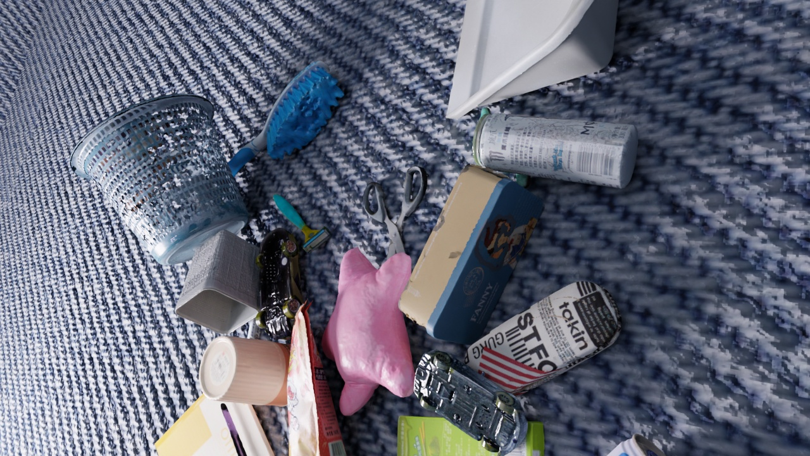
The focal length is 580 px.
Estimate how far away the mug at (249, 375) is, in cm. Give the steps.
Edges: (199, 370), (287, 370)
True size ≈ 11.4 cm
Apparent size = 287 − 199 = 88 px
Depth = focal length × true size ÷ apparent size = 580 × 11.4 ÷ 88 = 75.1 cm
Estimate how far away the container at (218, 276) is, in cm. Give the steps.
Edges: (223, 230), (223, 334)
True size ≈ 15.0 cm
Apparent size = 334 − 230 = 104 px
Depth = focal length × true size ÷ apparent size = 580 × 15.0 ÷ 104 = 83.7 cm
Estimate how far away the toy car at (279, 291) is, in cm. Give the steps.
Edges: (279, 228), (278, 339)
True size ≈ 15.4 cm
Apparent size = √((279 − 278)² + (339 − 228)²) = 111 px
Depth = focal length × true size ÷ apparent size = 580 × 15.4 ÷ 111 = 80.5 cm
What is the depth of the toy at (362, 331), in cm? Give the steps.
Edges: (352, 248), (355, 413)
True size ≈ 18.8 cm
Apparent size = √((355 − 352)² + (413 − 248)²) = 165 px
Depth = focal length × true size ÷ apparent size = 580 × 18.8 ÷ 165 = 66.1 cm
